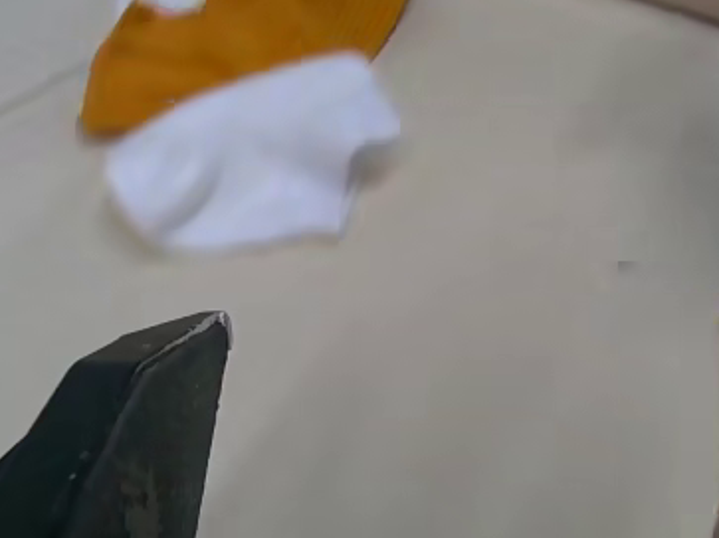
- For this image, is the camera closer to the spot at column 195, row 442 or not, when compared with the spot at column 28, row 82?
A) Yes
B) No
- A
- Given the spot at column 599, row 103 and the spot at column 341, row 202, return the one farther from the camera.
A) the spot at column 341, row 202
B) the spot at column 599, row 103
- B
- Range to the spot at column 353, row 208?
A) 179mm
B) 268mm
- B
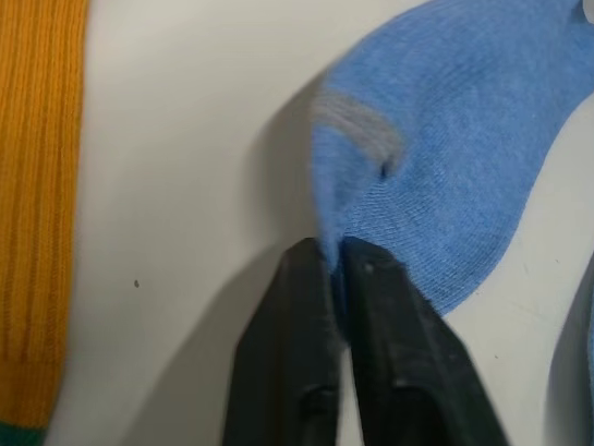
- For this image, is the camera closer to the spot at column 591, row 157 or not, when compared with the spot at column 12, row 112?
A) No
B) Yes
- A
- Given the spot at column 560, row 409 and the spot at column 133, row 374, return the one farther from the camera.
A) the spot at column 133, row 374
B) the spot at column 560, row 409
- B
- Range to the spot at column 161, row 185?
A) 158mm
B) 245mm
C) 102mm
- C
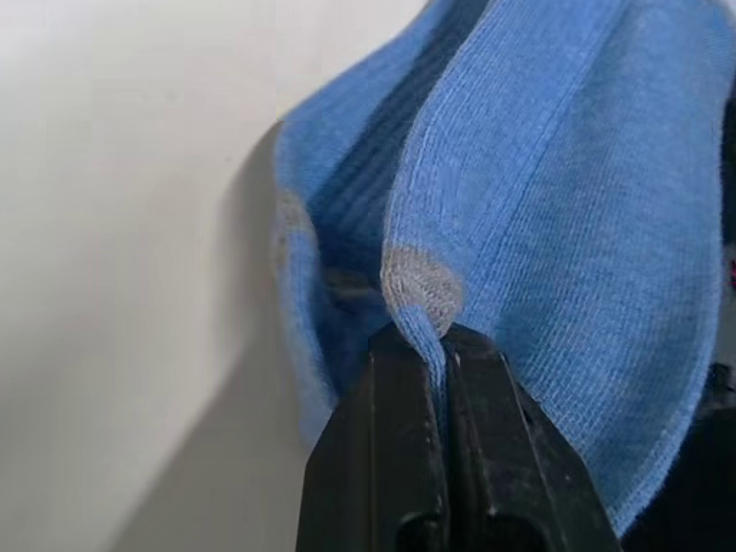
- For this image, is the camera closer to the spot at column 521, row 186 or not, when compared with the spot at column 564, row 391?
A) No
B) Yes
- A
- Given the spot at column 101, row 153 and the spot at column 557, row 94, return the one farther from the camera.
A) the spot at column 101, row 153
B) the spot at column 557, row 94
- B
- Range to the spot at column 122, row 400?
A) 95mm
B) 45mm
- A
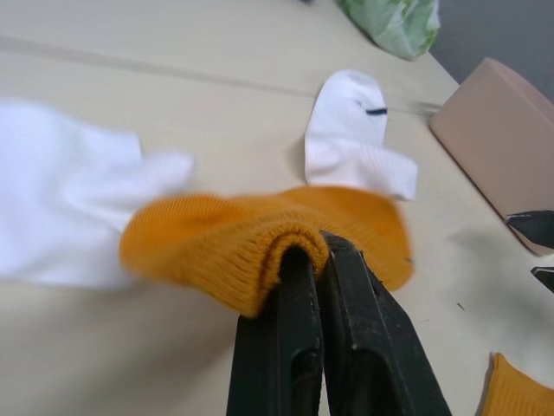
- For this image, is the camera closer to the spot at column 434, row 132 or not, when compared with the spot at column 251, row 153?
A) Yes
B) No
- B
- Given the spot at column 367, row 109 and the spot at column 353, row 306, return the one farther from the camera.
A) the spot at column 367, row 109
B) the spot at column 353, row 306
- A
- Range to the spot at column 134, row 166?
A) 265mm
B) 174mm
- B
